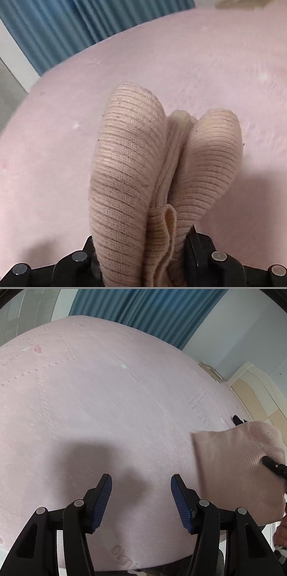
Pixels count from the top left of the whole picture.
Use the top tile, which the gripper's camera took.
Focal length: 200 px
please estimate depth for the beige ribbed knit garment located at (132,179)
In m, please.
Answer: 0.074 m
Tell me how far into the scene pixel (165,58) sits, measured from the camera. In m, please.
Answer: 0.665 m
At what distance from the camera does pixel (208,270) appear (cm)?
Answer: 6.7 cm
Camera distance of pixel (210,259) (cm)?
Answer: 7.0 cm
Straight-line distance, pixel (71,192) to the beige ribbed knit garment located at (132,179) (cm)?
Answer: 36.9 cm
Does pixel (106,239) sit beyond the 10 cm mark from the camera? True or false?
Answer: false
